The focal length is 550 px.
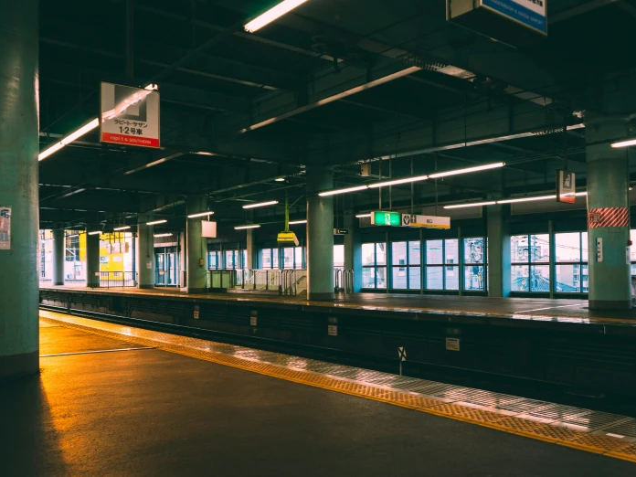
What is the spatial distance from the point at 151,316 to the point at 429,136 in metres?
13.8

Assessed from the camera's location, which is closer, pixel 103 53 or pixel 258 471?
pixel 258 471

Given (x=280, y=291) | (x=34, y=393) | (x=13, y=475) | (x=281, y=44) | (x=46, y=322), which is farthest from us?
(x=280, y=291)

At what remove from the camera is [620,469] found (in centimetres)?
349

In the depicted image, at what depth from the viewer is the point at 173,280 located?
45.2 meters

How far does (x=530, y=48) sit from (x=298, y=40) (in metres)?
4.47

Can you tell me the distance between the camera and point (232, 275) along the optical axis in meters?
26.5

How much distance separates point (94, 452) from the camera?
150 inches

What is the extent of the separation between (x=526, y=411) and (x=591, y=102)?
9436mm

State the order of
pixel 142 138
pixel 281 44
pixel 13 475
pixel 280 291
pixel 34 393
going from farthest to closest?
pixel 280 291 → pixel 281 44 → pixel 142 138 → pixel 34 393 → pixel 13 475

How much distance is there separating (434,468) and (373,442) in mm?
635

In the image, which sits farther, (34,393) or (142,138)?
(142,138)

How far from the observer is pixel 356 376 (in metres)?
6.68

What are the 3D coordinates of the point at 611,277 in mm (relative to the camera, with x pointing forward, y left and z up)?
(12586, -6796, -898)

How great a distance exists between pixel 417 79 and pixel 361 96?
1.69m

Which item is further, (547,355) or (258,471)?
(547,355)

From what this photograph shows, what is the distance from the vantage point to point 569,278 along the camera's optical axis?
2170 cm

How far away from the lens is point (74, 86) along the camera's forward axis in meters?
12.9

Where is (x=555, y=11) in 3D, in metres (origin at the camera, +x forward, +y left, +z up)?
(8.11, -3.53, 3.38)

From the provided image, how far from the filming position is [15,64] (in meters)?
6.24

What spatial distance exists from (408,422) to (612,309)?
9.83 metres

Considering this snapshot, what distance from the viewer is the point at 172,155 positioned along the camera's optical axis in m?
17.2

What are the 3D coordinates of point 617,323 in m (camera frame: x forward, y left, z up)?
(8.71, -4.79, -1.37)
